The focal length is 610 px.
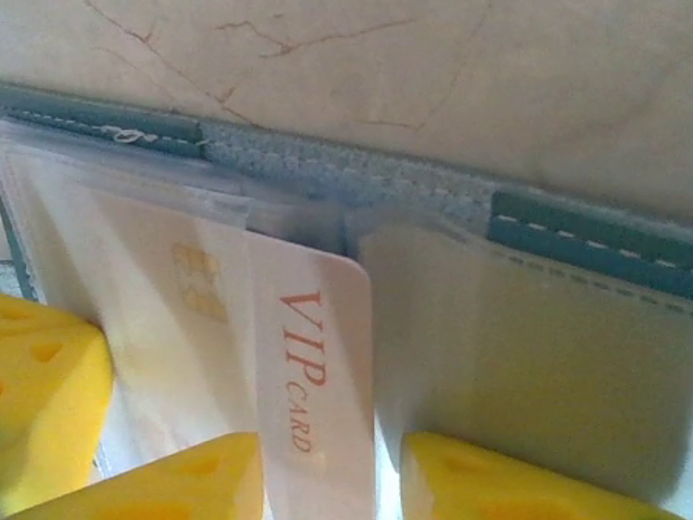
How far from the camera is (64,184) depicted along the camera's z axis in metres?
0.10

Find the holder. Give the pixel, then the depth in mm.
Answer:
[577, 325], 70 mm

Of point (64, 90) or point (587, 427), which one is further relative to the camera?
point (64, 90)

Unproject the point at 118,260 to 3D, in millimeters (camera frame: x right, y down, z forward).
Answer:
(-37, 0, 98)

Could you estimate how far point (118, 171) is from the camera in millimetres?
89

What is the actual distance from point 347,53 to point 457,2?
0.01 meters

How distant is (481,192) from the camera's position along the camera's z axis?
2.67 inches

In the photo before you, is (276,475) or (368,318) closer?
(368,318)

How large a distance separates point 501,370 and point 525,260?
16 millimetres

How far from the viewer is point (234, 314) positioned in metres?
0.09

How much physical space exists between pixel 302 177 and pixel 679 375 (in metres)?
0.05

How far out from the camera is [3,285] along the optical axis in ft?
0.46

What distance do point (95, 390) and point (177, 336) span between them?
2.1 cm

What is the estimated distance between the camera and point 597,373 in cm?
7.1

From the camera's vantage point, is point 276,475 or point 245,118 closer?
point 245,118

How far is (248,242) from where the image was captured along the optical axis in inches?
3.19

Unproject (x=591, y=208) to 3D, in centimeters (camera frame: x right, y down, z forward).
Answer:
(2.5, -0.5, 6.4)

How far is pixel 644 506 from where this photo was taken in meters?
0.07
